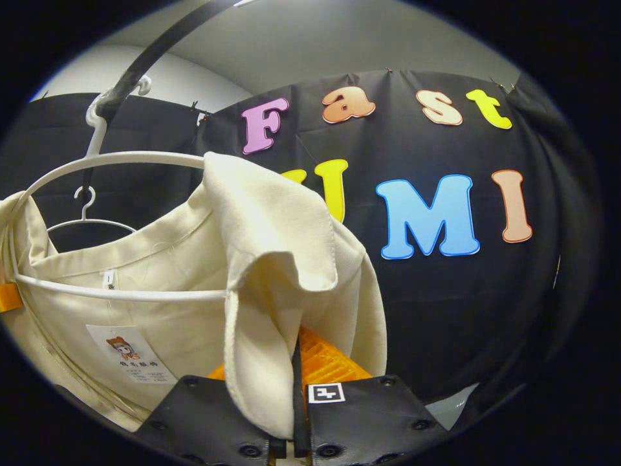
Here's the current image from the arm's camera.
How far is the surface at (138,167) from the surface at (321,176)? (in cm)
The surface at (138,167) and the surface at (321,176) are 81.0 centimeters apart.

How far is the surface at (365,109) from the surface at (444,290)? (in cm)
The surface at (365,109) and the surface at (444,290) are 76.3 centimeters apart.

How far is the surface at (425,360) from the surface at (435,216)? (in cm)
The surface at (425,360) and the surface at (435,216) are 57.5 centimeters apart.

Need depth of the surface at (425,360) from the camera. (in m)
The z-distance from the camera to the surface at (425,360) is 0.521 meters.

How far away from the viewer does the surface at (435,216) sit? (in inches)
The range from the camera to the surface at (435,216) is 22.0 inches.

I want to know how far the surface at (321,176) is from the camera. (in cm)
The surface at (321,176) sits 68.4 centimeters from the camera.

